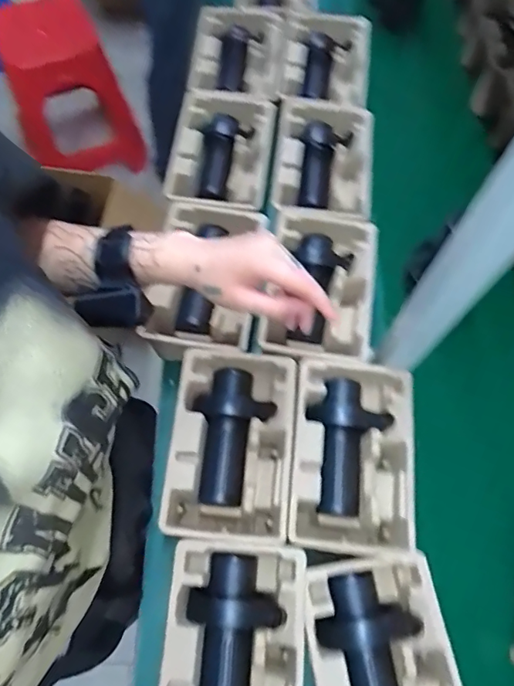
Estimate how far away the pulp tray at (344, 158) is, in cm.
78.2
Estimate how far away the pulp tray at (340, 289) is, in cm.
69.8
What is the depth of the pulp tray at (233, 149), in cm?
78.4
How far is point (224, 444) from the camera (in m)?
0.580
